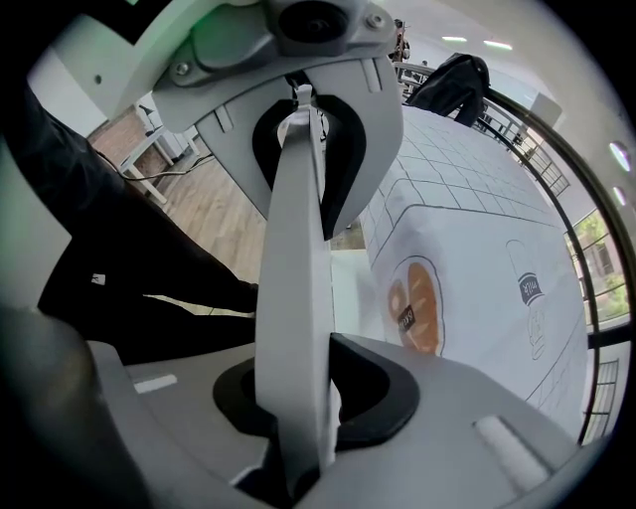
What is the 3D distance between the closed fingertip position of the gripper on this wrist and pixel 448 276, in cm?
14.6

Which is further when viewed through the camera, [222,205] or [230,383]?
[222,205]

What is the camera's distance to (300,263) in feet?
0.186

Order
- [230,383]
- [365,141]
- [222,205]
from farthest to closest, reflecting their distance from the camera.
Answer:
1. [222,205]
2. [365,141]
3. [230,383]

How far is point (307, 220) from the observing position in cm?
6.5

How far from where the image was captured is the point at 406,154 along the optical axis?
0.209 metres

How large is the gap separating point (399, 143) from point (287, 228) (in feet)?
0.235

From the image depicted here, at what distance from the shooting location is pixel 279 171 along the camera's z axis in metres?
0.087

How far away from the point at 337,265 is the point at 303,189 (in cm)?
38.8

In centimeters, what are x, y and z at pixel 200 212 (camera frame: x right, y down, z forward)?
(-117.1, -45.0, 123.5)

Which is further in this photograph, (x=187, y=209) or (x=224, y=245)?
(x=187, y=209)

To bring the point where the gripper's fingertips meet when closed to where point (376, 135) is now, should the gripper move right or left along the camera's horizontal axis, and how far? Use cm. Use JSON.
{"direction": "right", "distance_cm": 3.5}

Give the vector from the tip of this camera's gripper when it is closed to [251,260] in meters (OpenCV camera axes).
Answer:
(-0.452, -0.028, 0.886)

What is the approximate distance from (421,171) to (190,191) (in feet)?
7.253

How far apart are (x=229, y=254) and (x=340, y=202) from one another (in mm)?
1151

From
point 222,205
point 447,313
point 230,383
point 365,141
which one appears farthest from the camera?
point 222,205

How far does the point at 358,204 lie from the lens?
0.090 meters

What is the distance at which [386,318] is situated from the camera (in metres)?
0.232

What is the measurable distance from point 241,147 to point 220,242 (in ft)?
4.114

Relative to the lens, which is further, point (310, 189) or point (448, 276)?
point (448, 276)

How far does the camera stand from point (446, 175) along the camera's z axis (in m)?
0.190

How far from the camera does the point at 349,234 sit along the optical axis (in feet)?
3.325

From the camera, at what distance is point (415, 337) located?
13.6 centimetres

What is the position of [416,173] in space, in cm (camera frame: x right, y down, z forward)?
(15.1, -12.9, 18.8)

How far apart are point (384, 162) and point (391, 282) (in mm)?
186

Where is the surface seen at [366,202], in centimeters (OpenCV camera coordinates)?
(3.1, -3.5, 9.0)

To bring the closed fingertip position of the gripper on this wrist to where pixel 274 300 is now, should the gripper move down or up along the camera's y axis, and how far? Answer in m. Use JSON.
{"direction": "up", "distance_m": 0.037}
